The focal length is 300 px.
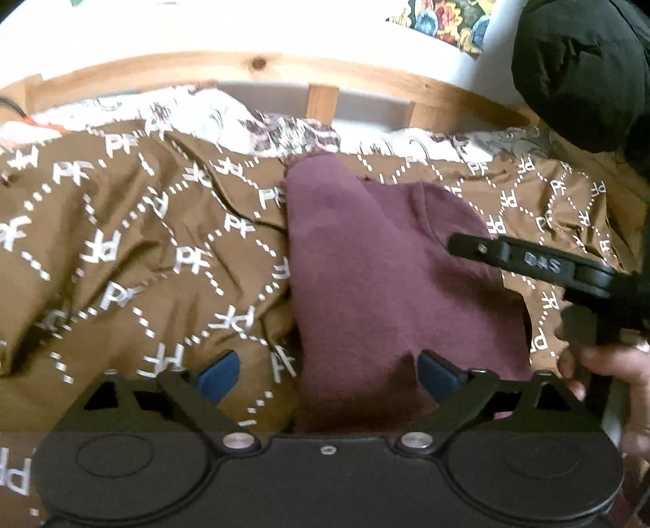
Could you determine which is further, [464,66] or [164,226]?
[464,66]

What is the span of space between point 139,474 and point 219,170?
307 mm

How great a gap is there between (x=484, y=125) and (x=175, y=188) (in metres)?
0.578

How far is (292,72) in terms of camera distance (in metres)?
0.374

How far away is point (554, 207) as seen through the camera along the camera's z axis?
0.348 metres

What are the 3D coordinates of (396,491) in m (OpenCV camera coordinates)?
(0.012, 0.038, 0.044)

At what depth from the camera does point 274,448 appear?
57mm

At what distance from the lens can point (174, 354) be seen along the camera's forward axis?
0.179 metres

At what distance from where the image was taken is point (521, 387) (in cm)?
7.7

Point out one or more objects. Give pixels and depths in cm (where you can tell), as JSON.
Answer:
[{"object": "small maroon garment", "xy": [377, 276]}, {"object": "wooden bed rail", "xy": [252, 65], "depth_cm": 35.1}]

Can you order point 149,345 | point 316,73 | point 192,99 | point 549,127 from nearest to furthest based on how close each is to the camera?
1. point 149,345
2. point 192,99
3. point 316,73
4. point 549,127

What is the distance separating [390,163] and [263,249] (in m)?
0.207

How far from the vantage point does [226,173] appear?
0.299 m

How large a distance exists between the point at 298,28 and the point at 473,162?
0.359 metres

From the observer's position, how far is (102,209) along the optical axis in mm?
180

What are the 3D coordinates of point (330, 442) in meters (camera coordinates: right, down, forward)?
(0.000, 0.035, 0.059)

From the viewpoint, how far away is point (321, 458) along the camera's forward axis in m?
0.054

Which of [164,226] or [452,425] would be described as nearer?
[452,425]
